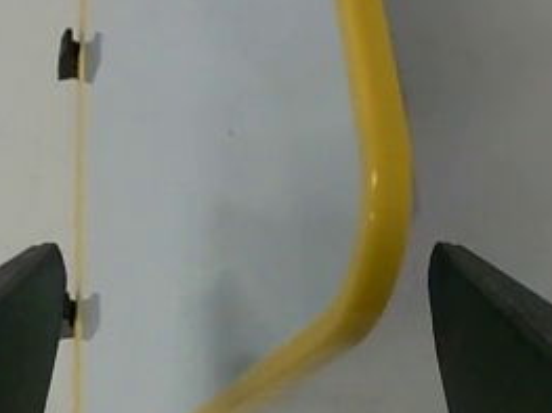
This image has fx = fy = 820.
> If I'm looking through this camera, how far away is pixel 538,208?
29.9cm.
> Give me the depth of pixel 5,32.
53.0cm.
> For this image, determine the depth of pixel 200,78.
20.7cm.
> what depth is pixel 299,70 at
14.2cm.
> Find the depth of pixel 15,288.
12.1cm.
